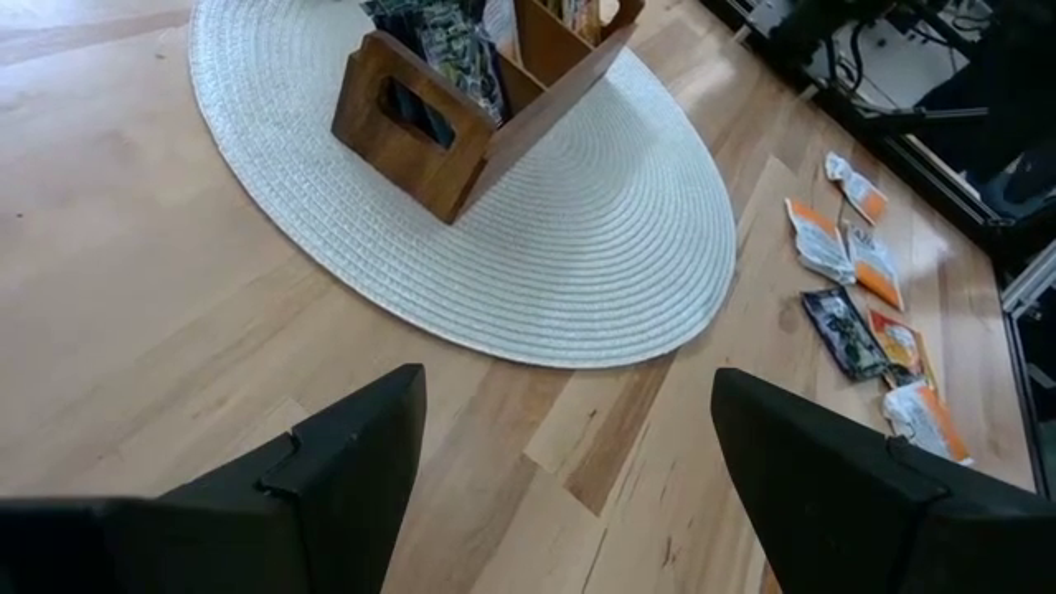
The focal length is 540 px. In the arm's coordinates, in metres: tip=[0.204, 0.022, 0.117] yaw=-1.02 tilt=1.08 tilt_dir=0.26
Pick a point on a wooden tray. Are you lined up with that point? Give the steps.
Wooden tray: at (446, 175)
Spot straight below the gripper: (403, 536)
Gap right in the image ≈ -0.013 m, after correcting for the viewing angle (in raw pixels, the point is right of the landing spot)
Gap up in the image ≈ 0.160 m
Image right, in the arm's axes = (cos(yaw), sin(yaw)) = (cos(-1.02), sin(-1.02)) = (0.523, -0.852)
Image up, in the arm's axes = (-sin(yaw), cos(yaw)) = (0.852, 0.523)
Move = gap right × image right + gap up × image up = -0.013 × (0.523, -0.852) + 0.160 × (0.852, 0.523) = (0.130, 0.095) m
Goal = tip + move = (0.204, 0.022) + (0.130, 0.095) = (0.334, 0.117) m
Distance to move = √(0.130² + 0.095²) = 0.161 m
Lined up (within 0.02 m)? 0.161 ≥ 0.02, so no
